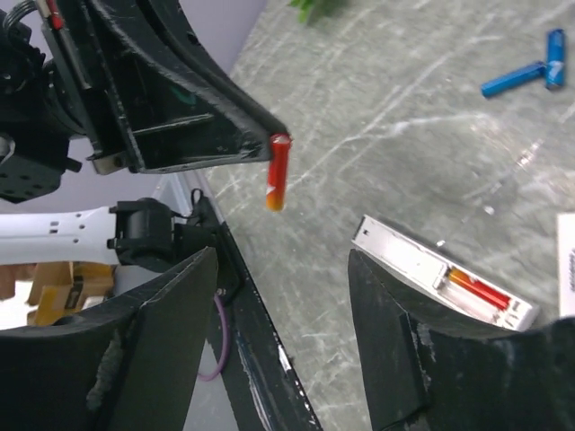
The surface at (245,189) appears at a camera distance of 20.8 in.
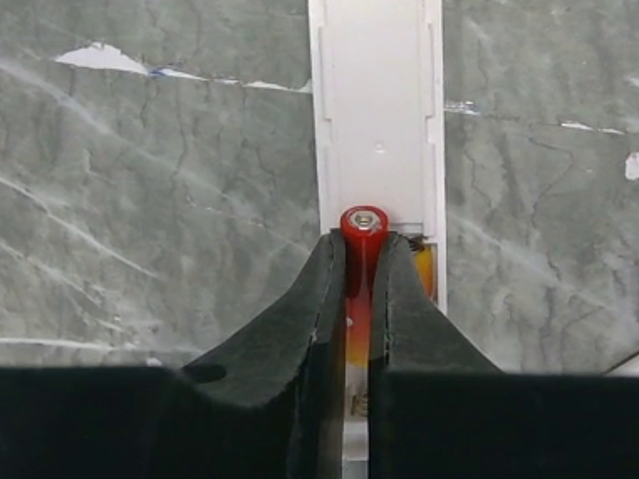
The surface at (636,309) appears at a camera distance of 6.7 in.
